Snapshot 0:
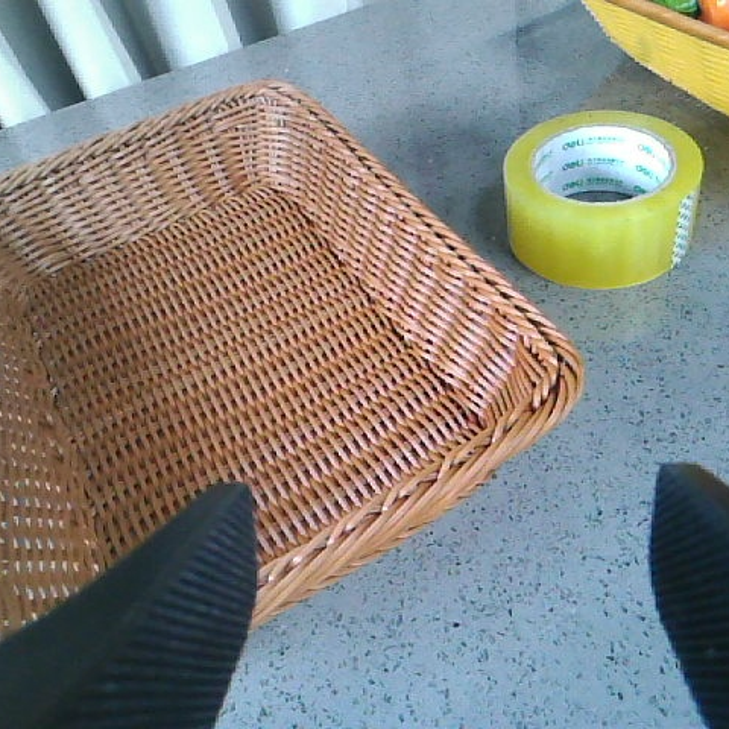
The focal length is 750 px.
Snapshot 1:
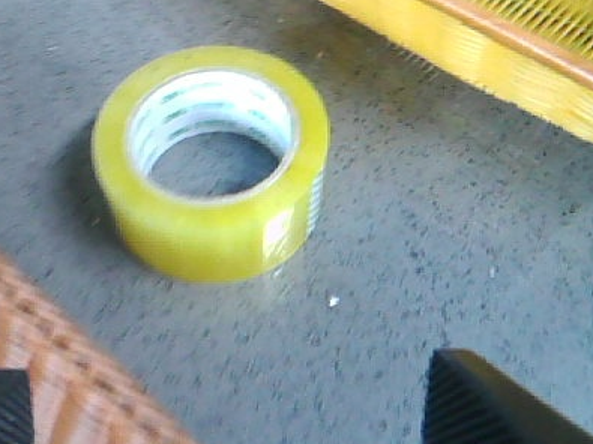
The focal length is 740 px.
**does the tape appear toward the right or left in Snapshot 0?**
Right.

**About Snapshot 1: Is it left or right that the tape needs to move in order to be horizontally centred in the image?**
Right.

